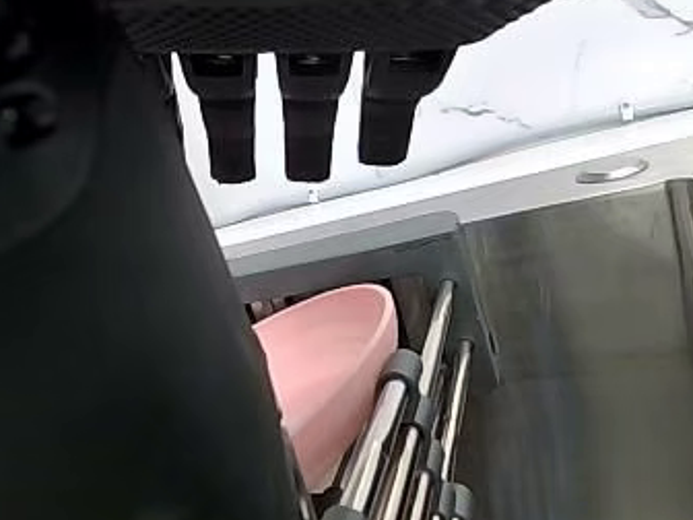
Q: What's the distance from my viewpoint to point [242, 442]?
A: 6.8 cm
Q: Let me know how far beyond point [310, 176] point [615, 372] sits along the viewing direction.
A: 12.9 cm
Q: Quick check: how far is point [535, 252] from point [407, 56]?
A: 19.0 cm
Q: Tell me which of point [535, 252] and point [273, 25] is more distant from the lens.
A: Point [535, 252]
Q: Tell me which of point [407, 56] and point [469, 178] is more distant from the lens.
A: Point [469, 178]
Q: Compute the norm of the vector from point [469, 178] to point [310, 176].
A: 25.6 cm
